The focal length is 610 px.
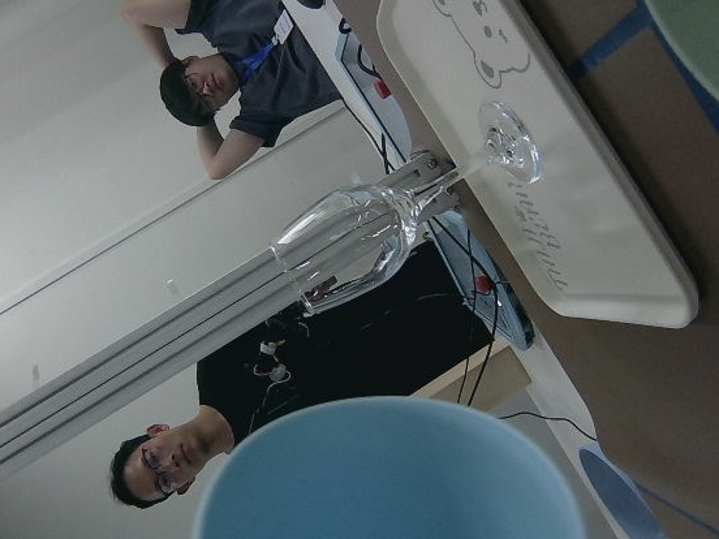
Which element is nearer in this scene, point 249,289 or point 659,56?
point 659,56

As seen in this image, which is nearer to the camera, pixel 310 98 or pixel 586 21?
pixel 586 21

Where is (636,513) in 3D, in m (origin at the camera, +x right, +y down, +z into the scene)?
(0.380, 0.335, 0.847)

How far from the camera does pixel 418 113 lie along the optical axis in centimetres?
60.5

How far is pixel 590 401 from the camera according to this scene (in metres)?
0.65

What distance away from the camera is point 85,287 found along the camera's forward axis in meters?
2.46

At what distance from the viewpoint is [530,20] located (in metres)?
0.34

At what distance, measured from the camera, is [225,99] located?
186.8 cm

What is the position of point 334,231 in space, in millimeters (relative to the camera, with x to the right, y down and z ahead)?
(-17, -26, 414)

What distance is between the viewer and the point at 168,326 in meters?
0.61

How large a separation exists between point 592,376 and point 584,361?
0.069 ft

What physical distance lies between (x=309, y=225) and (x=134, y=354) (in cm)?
29.1

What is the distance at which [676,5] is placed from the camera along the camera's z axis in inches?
7.14

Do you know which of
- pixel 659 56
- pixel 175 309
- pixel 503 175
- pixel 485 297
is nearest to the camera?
pixel 659 56

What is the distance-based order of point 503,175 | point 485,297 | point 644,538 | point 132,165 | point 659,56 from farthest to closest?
point 132,165 → point 485,297 → point 644,538 → point 503,175 → point 659,56

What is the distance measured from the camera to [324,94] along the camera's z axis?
175.9 centimetres

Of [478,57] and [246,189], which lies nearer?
[478,57]

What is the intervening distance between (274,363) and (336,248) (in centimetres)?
90.4

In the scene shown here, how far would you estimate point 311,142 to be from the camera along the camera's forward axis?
2549 mm

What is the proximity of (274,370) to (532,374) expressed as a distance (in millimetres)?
529

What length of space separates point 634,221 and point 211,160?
177.6cm

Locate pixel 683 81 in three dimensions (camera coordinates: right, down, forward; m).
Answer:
(0.144, -0.084, 0.272)

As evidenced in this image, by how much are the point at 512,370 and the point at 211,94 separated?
3.941ft
